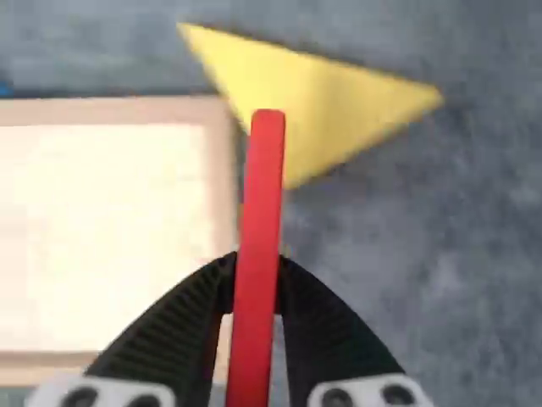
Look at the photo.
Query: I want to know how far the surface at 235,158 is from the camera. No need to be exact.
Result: 0.15 m, roughly.
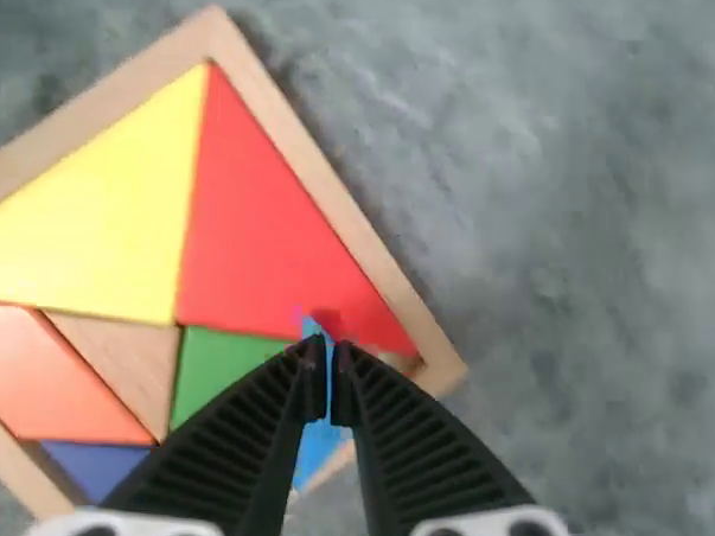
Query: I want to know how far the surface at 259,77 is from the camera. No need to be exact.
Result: 0.15 m, roughly.
